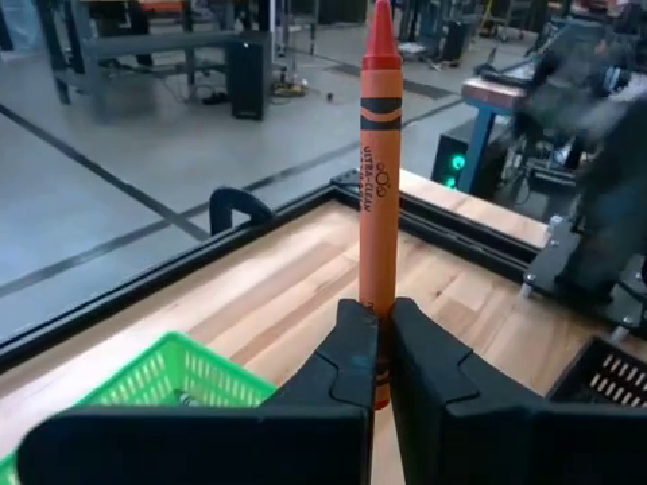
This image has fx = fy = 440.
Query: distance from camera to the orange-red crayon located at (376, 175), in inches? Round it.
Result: 4
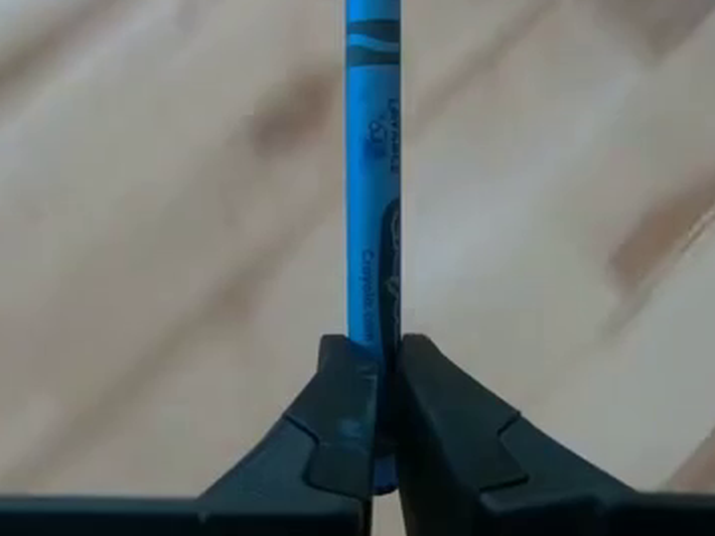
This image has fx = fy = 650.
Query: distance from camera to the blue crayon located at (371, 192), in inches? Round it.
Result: 4
